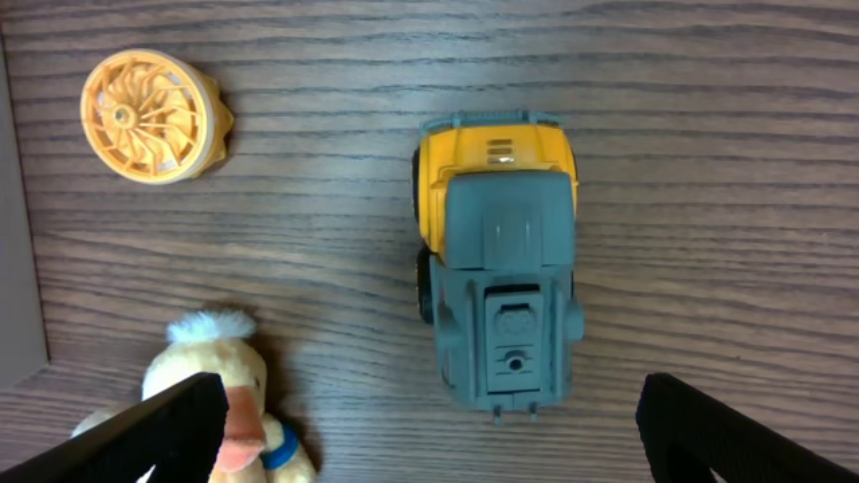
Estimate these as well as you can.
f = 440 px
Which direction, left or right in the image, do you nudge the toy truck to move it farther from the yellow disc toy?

right

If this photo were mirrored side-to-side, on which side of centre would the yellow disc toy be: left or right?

right

